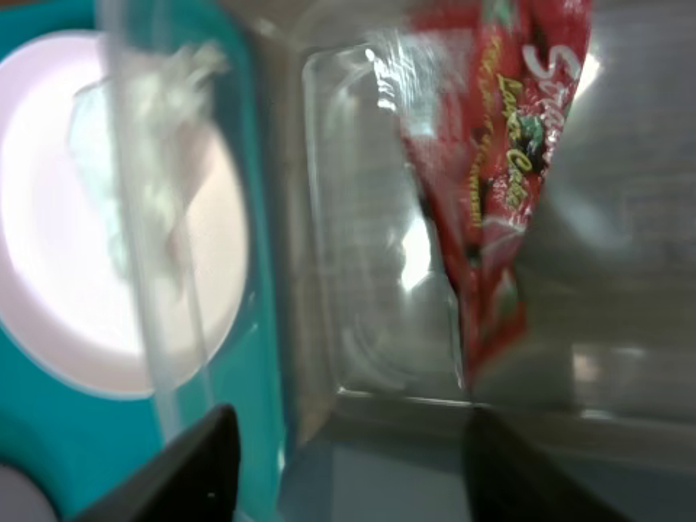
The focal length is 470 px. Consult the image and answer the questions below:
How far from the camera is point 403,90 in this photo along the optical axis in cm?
18.2

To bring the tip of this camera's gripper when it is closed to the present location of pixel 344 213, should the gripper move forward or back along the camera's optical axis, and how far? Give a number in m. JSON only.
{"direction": "forward", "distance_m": 0.114}

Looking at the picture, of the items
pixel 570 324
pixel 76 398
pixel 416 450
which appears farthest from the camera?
pixel 76 398

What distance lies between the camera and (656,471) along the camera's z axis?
19.4cm

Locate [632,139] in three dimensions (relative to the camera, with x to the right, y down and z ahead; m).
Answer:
(0.104, -0.044, 0.169)

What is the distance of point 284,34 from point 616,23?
127 millimetres

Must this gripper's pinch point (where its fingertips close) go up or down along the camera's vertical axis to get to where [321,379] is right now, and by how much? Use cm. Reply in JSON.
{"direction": "down", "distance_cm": 2.4}

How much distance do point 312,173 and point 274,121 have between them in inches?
1.11

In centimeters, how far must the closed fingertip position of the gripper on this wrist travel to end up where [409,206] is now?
12.3

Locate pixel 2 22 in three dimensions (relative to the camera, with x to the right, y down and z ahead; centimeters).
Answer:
(-18.0, -12.4, 24.3)

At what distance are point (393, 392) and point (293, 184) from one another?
0.107 metres

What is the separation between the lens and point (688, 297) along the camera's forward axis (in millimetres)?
176

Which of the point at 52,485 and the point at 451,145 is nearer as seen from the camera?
the point at 451,145

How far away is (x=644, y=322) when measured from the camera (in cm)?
18.3

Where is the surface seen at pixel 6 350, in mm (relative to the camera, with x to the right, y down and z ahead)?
(-227, 59, 312)

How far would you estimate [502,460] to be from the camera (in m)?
0.071

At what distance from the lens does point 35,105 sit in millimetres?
239

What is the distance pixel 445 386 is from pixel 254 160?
0.441 feet

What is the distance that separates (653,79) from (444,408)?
0.155 metres

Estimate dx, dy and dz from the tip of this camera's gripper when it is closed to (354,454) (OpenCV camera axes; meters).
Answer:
(0.003, 0.063, 0.142)

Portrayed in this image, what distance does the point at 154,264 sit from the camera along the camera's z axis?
0.770 ft

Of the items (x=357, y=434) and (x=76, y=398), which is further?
(x=76, y=398)

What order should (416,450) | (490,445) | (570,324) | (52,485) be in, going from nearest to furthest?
(490,445), (570,324), (416,450), (52,485)

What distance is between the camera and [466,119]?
171mm

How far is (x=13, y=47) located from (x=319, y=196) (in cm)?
18.9

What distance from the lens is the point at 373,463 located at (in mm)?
234

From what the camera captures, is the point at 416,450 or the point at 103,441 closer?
the point at 416,450
